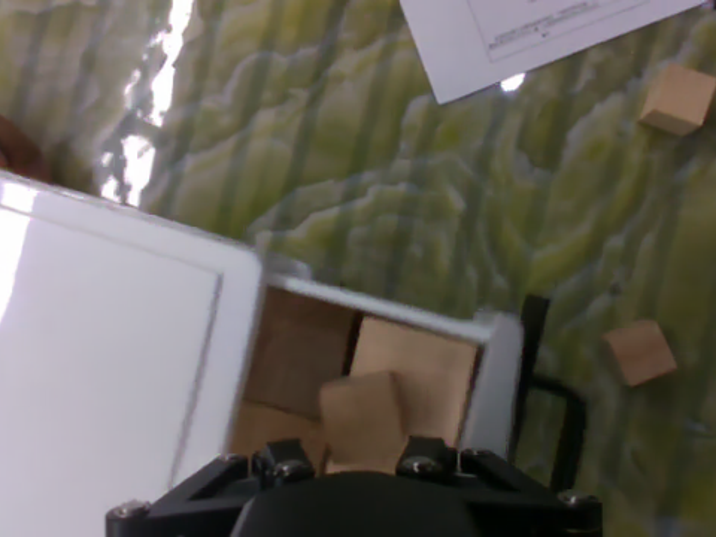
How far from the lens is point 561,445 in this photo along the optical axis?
41.6 centimetres

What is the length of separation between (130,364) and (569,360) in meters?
0.273

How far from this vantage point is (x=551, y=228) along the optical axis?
16.68 inches

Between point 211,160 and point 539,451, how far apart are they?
28.2 cm

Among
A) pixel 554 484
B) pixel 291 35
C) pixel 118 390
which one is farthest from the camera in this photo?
pixel 291 35

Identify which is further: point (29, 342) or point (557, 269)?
point (557, 269)

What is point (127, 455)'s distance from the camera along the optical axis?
10.00 inches

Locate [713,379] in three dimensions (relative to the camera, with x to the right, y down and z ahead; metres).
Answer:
(0.216, 0.067, 0.409)

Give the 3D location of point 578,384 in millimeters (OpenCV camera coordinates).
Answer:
(137, 72, 417)

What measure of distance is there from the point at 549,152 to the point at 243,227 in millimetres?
203

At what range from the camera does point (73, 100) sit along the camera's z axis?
18.17 inches

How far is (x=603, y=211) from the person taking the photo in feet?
1.381

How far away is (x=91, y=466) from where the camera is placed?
10.10 inches

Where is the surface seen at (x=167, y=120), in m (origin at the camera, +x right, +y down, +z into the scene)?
(-0.127, -0.100, 0.454)

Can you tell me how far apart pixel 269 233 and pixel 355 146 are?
3.16 inches

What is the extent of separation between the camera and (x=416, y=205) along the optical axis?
43.3 cm

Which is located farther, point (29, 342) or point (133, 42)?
point (133, 42)

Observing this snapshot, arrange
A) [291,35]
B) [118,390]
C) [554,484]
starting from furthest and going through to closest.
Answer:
[291,35]
[554,484]
[118,390]

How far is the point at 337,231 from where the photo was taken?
1.437ft

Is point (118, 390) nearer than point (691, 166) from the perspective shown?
Yes

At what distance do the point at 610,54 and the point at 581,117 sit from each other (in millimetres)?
44

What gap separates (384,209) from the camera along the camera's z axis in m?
0.436

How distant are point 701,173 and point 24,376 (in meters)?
0.387
